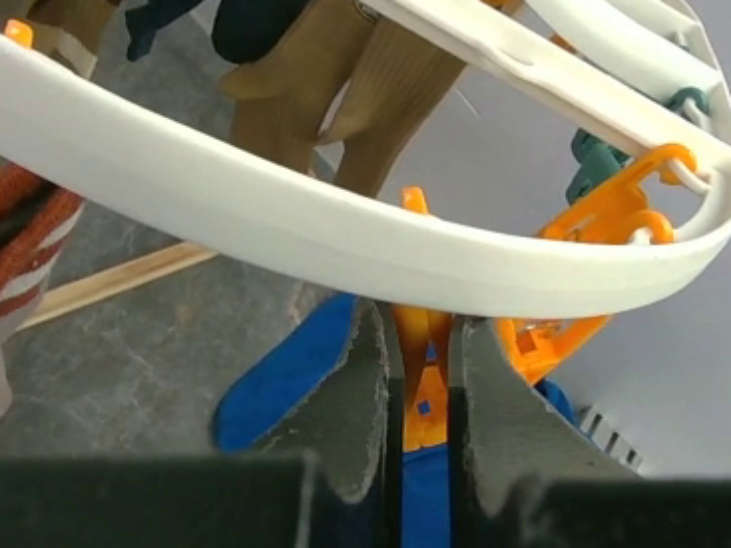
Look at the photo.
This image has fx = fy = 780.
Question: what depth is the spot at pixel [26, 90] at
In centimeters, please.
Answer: 10.4

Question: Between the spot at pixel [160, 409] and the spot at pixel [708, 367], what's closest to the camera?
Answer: spot at pixel [160, 409]

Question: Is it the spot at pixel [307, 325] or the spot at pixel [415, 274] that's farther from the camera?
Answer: spot at pixel [307, 325]

